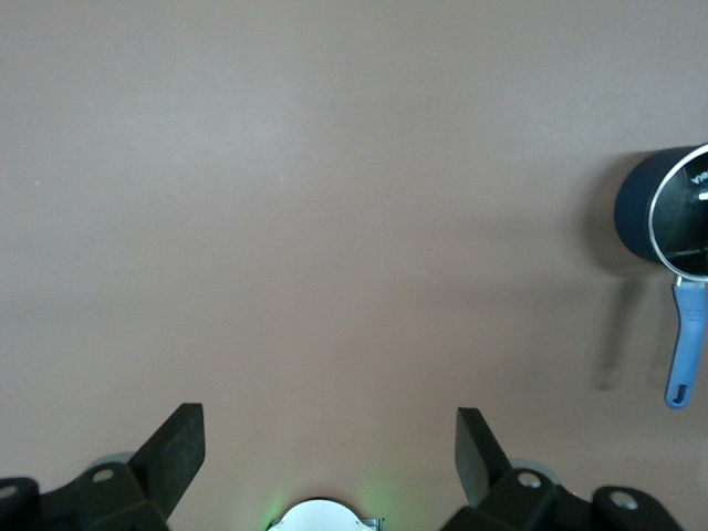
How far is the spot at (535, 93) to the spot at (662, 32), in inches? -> 6.7
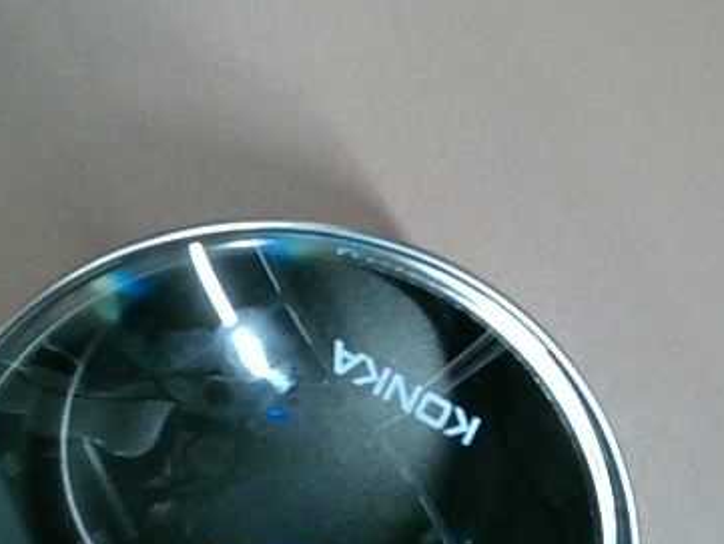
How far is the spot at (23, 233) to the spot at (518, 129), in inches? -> 6.4
